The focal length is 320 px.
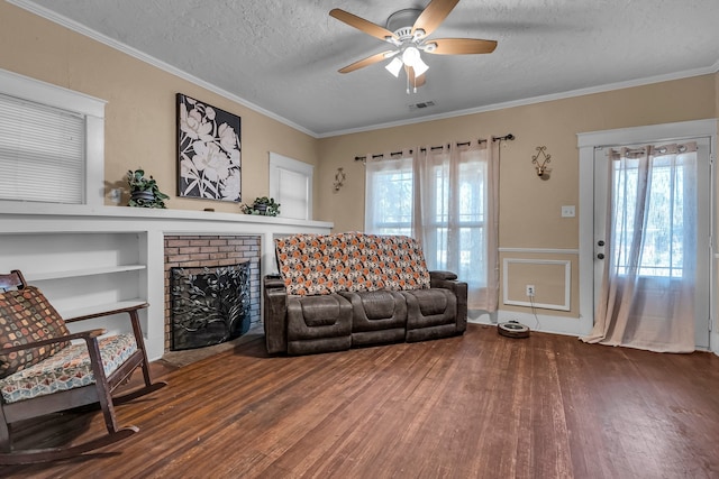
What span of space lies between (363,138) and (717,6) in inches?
131

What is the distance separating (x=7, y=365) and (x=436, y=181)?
3.83 metres

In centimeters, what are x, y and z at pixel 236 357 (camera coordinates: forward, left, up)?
(274, 104, -100)

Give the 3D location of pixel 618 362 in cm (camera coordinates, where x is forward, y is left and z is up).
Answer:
(265, -211, -101)

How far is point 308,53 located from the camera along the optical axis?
8.83 feet

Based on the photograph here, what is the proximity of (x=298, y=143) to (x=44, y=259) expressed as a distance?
302 centimetres

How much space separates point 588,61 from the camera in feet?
9.11

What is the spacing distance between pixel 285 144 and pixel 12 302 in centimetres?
316

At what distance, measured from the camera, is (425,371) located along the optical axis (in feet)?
8.04

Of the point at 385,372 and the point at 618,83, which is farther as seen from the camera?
the point at 618,83

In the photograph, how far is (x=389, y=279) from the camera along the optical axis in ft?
11.7

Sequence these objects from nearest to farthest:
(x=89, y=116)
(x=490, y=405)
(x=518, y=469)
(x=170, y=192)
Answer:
(x=518, y=469) → (x=490, y=405) → (x=89, y=116) → (x=170, y=192)

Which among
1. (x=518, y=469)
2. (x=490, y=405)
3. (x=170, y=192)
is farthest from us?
(x=170, y=192)

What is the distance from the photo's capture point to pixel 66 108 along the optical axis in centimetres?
229

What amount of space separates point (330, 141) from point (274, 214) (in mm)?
1572

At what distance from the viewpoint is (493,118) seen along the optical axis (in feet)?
12.3

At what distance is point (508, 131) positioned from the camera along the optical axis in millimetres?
3682

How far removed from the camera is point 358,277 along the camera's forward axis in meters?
3.49

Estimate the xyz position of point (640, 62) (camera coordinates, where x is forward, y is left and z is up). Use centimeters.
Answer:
(278, -241, 152)

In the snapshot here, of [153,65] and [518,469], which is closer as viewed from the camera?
[518,469]

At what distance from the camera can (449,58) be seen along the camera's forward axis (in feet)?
9.02

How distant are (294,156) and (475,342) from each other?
3207 mm

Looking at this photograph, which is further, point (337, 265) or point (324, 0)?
point (337, 265)
